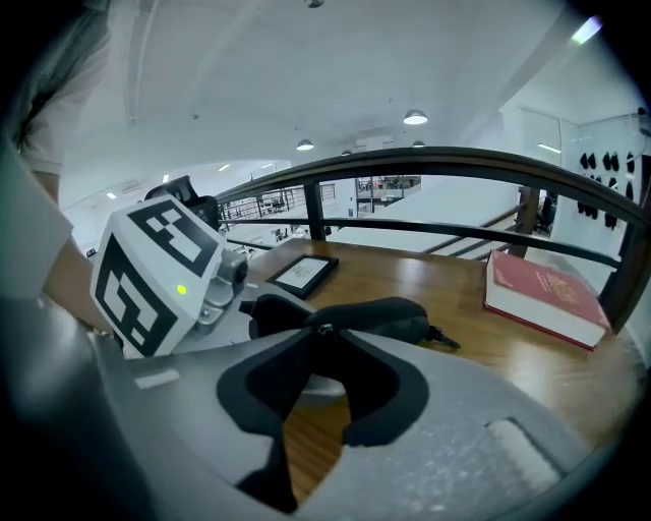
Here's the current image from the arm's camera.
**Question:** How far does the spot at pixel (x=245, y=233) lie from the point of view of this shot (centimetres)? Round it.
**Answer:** about 363 cm

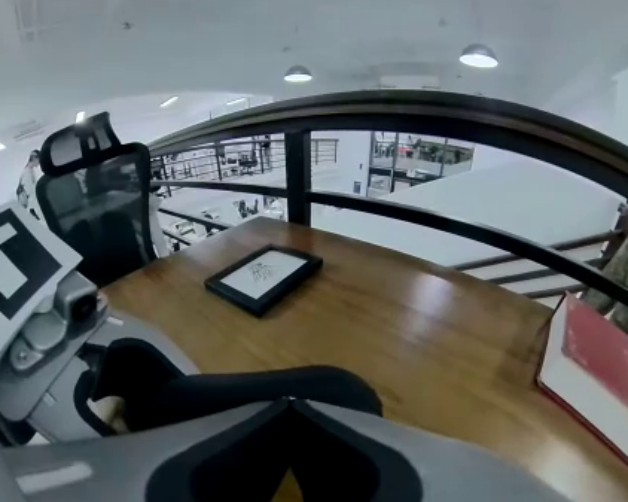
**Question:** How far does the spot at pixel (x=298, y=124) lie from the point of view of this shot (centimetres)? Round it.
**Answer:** about 50 cm

